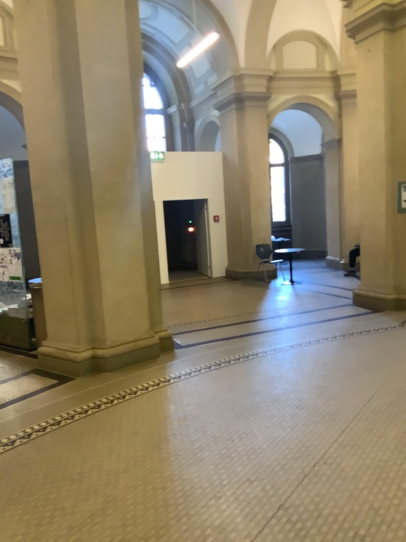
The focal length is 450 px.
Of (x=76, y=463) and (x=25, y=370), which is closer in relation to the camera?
(x=76, y=463)

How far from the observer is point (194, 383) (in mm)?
4148

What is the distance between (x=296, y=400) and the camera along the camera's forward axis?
142 inches

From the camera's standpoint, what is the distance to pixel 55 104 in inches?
178

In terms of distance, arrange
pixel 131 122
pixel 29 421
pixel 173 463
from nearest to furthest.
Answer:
pixel 173 463 → pixel 29 421 → pixel 131 122

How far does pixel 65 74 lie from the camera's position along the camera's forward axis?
447 cm

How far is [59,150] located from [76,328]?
72.7 inches

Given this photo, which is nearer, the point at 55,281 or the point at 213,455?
the point at 213,455

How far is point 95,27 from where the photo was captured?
14.7 ft

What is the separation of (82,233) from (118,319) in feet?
3.28

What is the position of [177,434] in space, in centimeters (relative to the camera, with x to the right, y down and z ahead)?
(-18, 121, 319)

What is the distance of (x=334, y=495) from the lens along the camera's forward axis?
241 cm

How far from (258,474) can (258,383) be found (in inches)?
55.9

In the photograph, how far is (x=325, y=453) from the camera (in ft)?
9.21

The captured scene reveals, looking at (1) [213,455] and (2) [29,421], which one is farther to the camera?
(2) [29,421]

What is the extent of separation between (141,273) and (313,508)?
3.16m

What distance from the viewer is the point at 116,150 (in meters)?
4.67

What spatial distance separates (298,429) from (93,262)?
267 cm

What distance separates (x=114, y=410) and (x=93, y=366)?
1.11 m

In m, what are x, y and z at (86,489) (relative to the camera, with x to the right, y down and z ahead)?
(-0.67, 1.30, 2.59)

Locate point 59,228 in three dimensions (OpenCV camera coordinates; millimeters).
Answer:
(-1503, -382, 4688)

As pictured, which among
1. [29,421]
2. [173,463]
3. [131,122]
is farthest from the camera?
[131,122]

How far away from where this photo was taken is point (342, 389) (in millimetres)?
3752
